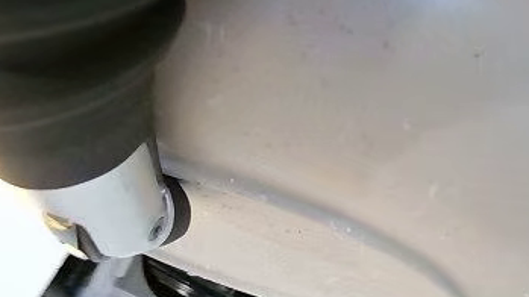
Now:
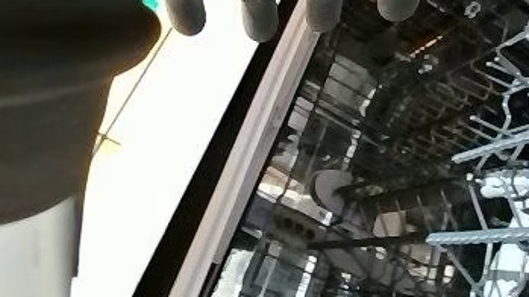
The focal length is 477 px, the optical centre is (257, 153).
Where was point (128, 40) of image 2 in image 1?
on the gripper
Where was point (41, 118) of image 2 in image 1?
on the gripper
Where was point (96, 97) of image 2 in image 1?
on the gripper
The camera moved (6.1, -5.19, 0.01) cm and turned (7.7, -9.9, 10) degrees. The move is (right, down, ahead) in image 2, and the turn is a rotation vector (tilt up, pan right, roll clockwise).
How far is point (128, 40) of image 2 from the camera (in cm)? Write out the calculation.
In image 1: it moves with the camera, so can't triangulate
Depth ~ 6.1 cm
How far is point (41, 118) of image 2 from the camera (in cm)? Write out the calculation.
In image 1: it moves with the camera, so can't triangulate
Depth ~ 6.0 cm
